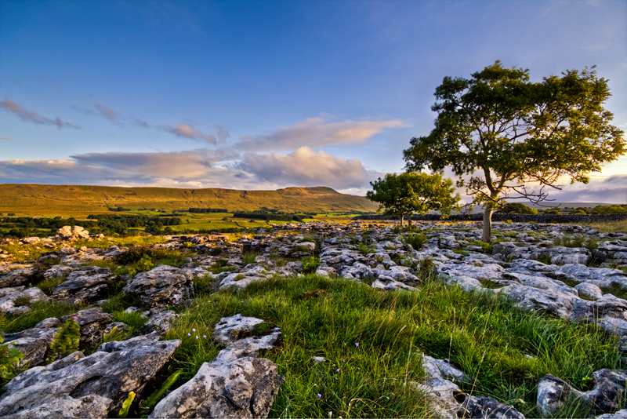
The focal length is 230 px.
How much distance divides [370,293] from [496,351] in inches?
111

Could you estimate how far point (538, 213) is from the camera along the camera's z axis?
60000mm

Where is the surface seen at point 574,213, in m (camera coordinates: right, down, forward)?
(57.66, 0.78, 49.88)

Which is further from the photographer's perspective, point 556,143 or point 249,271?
point 556,143

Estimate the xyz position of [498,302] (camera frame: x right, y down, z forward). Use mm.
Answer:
(4373, 2200, 5340)

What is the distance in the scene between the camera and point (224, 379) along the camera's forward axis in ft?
8.89

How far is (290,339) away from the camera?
3.89 metres

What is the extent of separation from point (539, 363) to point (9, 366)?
7.27 metres

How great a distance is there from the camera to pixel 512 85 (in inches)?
567

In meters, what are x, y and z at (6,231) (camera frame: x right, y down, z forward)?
(-47.26, 3.44, 34.72)

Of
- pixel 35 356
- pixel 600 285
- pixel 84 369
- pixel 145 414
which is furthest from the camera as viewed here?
pixel 600 285

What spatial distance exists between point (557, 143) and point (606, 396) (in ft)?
50.2

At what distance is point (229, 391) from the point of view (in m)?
2.55

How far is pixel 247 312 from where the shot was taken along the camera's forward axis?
523 centimetres

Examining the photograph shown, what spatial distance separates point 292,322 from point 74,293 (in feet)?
27.4

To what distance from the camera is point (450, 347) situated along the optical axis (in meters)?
3.52

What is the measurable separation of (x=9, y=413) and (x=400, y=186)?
37.7m

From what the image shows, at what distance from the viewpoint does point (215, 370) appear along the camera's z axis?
9.36 ft

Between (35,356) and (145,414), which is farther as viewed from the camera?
(35,356)

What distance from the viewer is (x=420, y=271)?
9.22 m

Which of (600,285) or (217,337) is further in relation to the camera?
(600,285)

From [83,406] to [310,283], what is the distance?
554 cm

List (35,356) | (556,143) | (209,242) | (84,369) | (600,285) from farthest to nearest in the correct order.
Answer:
(209,242) → (556,143) → (600,285) → (35,356) → (84,369)
